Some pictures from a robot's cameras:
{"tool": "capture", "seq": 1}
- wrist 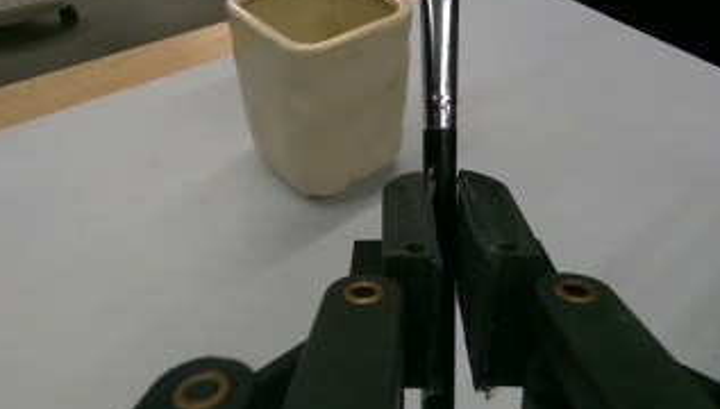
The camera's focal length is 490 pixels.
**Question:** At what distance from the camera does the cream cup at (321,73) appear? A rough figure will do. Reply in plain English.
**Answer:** The camera depth at the cream cup at (321,73) is 9 inches.

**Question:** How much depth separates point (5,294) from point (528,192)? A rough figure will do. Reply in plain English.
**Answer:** The extra depth of point (528,192) over point (5,294) is 2 inches.

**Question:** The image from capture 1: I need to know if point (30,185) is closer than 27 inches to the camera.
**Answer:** Yep.

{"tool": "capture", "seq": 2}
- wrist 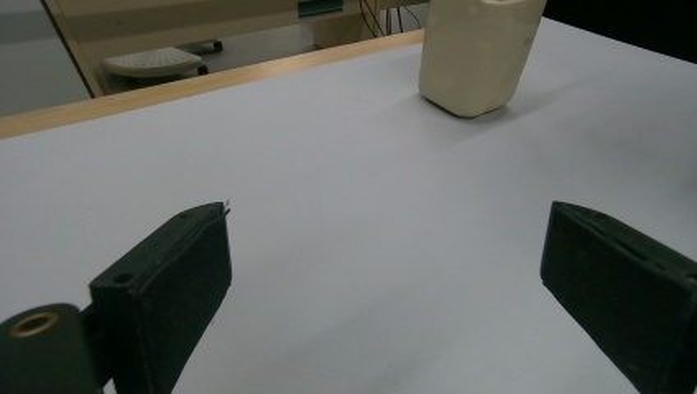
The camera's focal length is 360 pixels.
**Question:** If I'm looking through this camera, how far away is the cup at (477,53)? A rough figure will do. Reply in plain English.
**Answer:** The camera is separated from the cup at (477,53) by 12 inches.

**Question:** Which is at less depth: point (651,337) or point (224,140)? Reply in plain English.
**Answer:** Of point (224,140) and point (651,337), the one nearer the lens is point (651,337).

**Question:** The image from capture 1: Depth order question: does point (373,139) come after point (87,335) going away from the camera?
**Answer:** Yep.

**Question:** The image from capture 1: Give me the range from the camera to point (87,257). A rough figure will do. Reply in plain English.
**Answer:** Point (87,257) sits 11 inches from the camera.

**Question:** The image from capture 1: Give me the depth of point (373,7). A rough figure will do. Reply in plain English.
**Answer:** From the lens, point (373,7) is about 11 inches away.

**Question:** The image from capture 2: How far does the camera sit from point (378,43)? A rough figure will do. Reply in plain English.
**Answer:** Point (378,43) sits 22 inches from the camera.

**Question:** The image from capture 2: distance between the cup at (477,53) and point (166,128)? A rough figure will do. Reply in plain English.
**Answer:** A straight line from the cup at (477,53) to point (166,128) would be 11 inches long.

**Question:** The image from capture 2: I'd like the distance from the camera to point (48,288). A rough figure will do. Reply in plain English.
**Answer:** Point (48,288) has a depth from the camera of 8 inches.

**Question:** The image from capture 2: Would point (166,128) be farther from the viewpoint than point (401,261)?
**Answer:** Yep.

